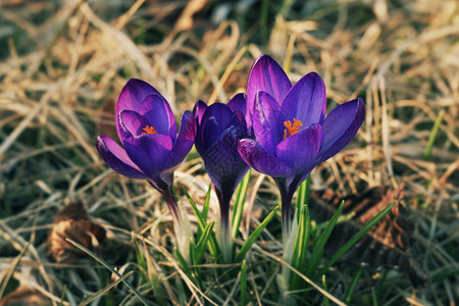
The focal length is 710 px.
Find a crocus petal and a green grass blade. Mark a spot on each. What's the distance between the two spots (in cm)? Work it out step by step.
Crocus petal: at (265, 83), depth ≈ 32.2 cm
Green grass blade: at (357, 237), depth ≈ 34.8 cm
Offset in the image plane ≈ 8.6 cm
Depth offset = 34.8 − 32.2 = 2.6 cm
Straight-line distance = √(offset in the image plane² + depth offset²) = √(8.6² + 2.6²) = 9.0 cm
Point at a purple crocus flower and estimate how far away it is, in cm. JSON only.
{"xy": [293, 126], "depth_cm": 31.3}
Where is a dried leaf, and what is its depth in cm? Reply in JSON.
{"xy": [378, 237], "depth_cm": 38.2}
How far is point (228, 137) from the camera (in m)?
0.31
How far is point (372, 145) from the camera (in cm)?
48.8
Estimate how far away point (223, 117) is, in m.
0.32
